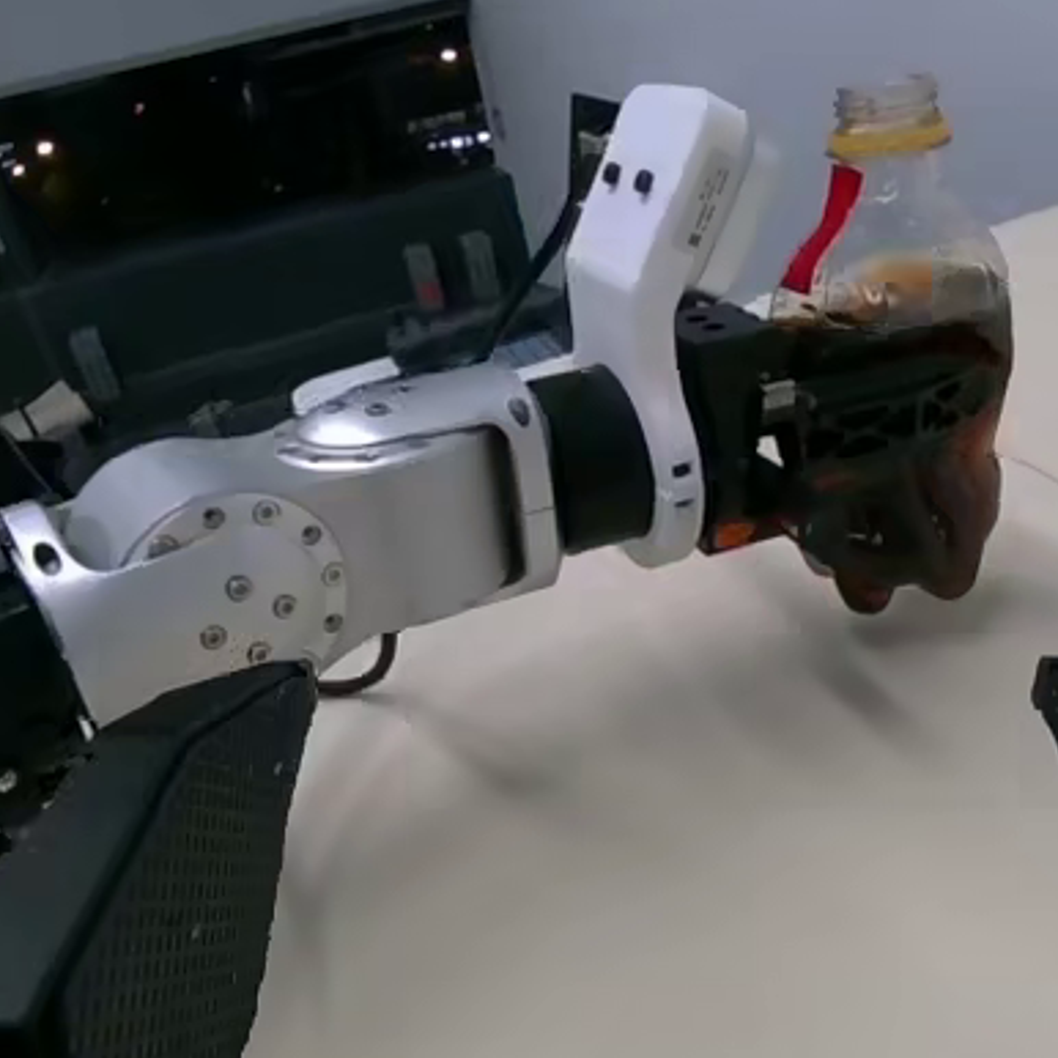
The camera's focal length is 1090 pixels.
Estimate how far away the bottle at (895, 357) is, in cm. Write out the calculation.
Physical size ~ 14.1 cm
Edge pixels: (867, 89), (919, 585)
Apparent size = sqrt((919 - 867)**2 + (585 - 89)**2) = 499 px
Depth = focal length * physical size / apparent size = 1090 * 14.1 / 499 = 30.8 cm
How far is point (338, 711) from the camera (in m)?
0.380
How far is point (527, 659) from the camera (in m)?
0.384
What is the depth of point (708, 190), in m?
0.260
